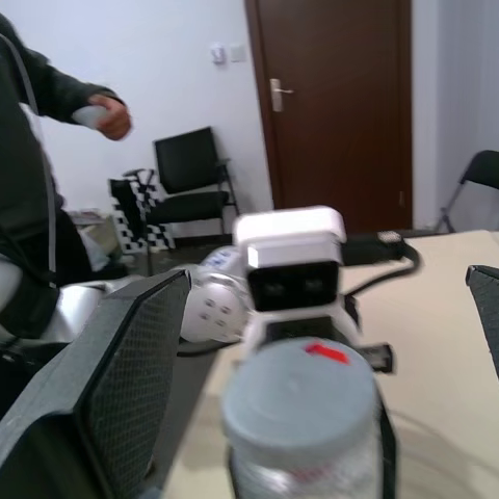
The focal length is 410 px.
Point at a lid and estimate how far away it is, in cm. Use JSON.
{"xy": [299, 402], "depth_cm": 12.3}
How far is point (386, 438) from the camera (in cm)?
16.4
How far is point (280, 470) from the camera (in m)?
0.11
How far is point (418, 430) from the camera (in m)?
0.33
